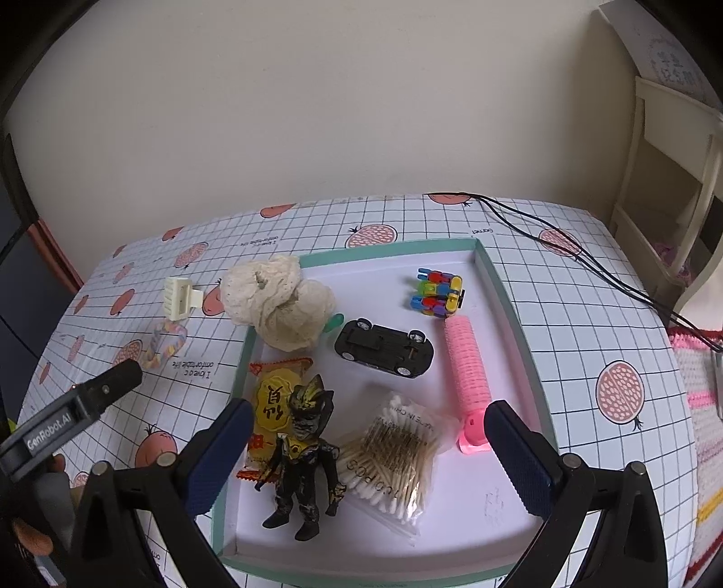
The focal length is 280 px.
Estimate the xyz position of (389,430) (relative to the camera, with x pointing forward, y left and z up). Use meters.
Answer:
(0.155, -0.014, -0.065)

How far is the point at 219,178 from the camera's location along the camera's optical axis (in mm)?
457

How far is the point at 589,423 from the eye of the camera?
0.162 metres

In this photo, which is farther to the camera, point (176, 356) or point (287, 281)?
point (176, 356)

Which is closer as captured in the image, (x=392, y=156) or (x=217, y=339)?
(x=217, y=339)

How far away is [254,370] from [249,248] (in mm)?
236

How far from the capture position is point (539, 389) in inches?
6.46

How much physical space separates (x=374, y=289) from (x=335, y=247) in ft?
0.330

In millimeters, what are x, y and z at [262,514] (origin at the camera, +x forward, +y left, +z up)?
(159, 77, -145)

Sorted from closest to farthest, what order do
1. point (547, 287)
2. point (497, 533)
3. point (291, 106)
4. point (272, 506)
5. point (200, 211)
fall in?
point (497, 533)
point (272, 506)
point (547, 287)
point (291, 106)
point (200, 211)

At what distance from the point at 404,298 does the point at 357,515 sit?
0.197 m

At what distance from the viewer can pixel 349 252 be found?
0.289 meters

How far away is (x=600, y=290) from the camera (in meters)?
0.239

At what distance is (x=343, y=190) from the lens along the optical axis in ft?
1.489

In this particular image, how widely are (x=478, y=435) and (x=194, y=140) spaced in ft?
2.141

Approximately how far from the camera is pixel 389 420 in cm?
15.7

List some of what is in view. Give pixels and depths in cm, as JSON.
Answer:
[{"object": "dark figurine", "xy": [307, 452], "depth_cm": 14.7}, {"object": "tray", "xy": [497, 283], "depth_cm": 23.4}, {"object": "crumpled cream cloth", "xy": [280, 308], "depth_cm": 22.9}]

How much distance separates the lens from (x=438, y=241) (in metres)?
0.279
